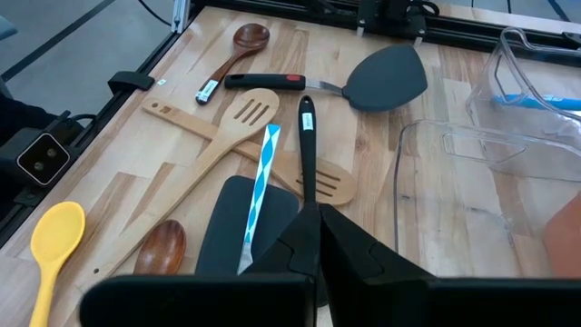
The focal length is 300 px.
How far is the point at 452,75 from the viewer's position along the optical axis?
0.492 meters

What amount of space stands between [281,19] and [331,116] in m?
0.273

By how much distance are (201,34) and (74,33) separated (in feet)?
6.836

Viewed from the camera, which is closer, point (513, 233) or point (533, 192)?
point (513, 233)

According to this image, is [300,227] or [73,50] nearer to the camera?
[300,227]

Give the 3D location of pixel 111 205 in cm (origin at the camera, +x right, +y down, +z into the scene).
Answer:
(-19.1, 4.4, 31.2)

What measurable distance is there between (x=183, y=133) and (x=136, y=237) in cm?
14.6

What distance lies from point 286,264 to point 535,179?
434mm

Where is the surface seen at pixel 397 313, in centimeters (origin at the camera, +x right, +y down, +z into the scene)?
(1.6, 2.2, 4.4)

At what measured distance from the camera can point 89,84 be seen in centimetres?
168.8

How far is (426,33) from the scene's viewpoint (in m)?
0.535

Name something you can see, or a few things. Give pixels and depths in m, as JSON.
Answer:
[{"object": "black turner", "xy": [241, 232], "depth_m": 0.269}]

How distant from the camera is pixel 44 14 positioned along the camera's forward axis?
2.104m

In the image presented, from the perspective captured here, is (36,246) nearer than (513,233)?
Yes

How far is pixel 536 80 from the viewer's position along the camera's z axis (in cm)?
49.7

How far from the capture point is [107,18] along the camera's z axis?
213.7cm

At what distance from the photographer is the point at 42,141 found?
0.299 meters

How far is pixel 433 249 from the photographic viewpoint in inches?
12.00
